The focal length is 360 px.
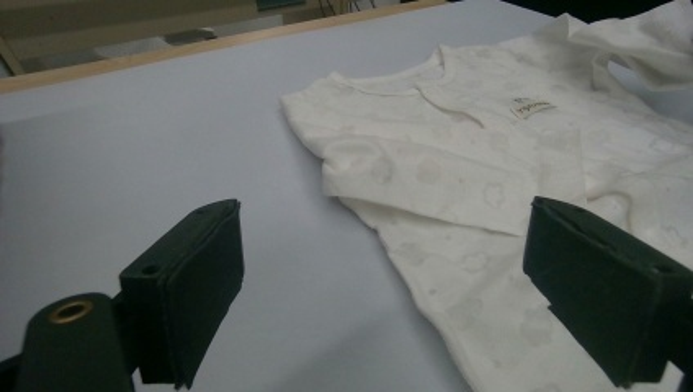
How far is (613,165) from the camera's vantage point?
218mm

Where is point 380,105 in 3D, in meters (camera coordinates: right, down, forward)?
(0.026, -0.069, 0.273)

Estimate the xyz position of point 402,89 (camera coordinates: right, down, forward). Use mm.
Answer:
(48, -90, 300)

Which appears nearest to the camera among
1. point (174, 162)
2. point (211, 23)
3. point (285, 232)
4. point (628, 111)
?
point (285, 232)

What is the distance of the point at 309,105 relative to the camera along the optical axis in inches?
10.53

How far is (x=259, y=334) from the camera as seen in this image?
14.2cm

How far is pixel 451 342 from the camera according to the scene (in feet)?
0.438

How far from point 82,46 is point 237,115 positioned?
1.215 metres

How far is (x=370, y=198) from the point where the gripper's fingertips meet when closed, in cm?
7.0

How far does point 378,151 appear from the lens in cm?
19.7

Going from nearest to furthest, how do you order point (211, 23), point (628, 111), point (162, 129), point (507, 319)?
point (507, 319) < point (162, 129) < point (628, 111) < point (211, 23)

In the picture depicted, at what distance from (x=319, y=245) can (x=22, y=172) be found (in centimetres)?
19.4

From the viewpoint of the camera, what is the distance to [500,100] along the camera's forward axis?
284 millimetres

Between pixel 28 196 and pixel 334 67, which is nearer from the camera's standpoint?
pixel 28 196

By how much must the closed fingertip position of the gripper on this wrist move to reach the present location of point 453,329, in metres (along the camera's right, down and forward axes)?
(0.031, 0.046, 0.026)

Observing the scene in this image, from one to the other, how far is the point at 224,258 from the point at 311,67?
283 mm

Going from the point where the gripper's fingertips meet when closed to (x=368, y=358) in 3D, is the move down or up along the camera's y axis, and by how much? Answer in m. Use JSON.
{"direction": "down", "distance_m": 0.056}

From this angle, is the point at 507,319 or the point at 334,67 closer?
the point at 507,319

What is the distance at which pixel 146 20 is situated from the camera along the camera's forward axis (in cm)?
117.2

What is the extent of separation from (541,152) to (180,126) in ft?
0.814

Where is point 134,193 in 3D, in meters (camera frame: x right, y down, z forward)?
(-0.121, -0.001, 0.202)

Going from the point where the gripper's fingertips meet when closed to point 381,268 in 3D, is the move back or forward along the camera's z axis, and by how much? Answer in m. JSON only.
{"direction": "forward", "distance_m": 0.053}

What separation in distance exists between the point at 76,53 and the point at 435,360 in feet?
5.092

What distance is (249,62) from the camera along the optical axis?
1.114ft

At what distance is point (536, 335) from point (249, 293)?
11.9 centimetres

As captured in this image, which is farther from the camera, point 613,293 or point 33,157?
point 33,157

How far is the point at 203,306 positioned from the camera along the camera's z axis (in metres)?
0.074
